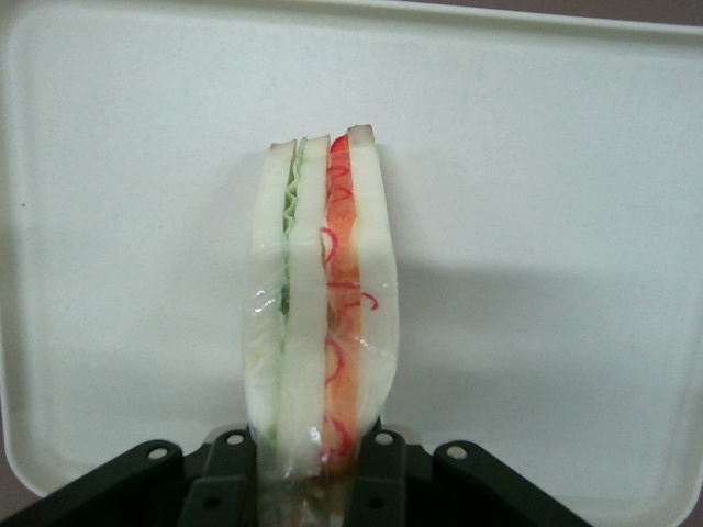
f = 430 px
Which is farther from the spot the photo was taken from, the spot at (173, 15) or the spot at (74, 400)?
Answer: Farther: the spot at (74, 400)
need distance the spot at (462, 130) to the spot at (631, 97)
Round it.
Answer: I get 8 cm.
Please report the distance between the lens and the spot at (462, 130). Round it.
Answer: About 21 cm.
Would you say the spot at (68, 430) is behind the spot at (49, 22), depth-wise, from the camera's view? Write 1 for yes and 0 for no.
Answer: 1
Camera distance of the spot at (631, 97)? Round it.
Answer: The camera is 21 cm from the spot at (631, 97).
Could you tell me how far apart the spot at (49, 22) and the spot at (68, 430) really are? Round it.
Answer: It comes to 21 cm.
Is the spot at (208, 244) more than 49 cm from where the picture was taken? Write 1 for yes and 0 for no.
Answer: 0
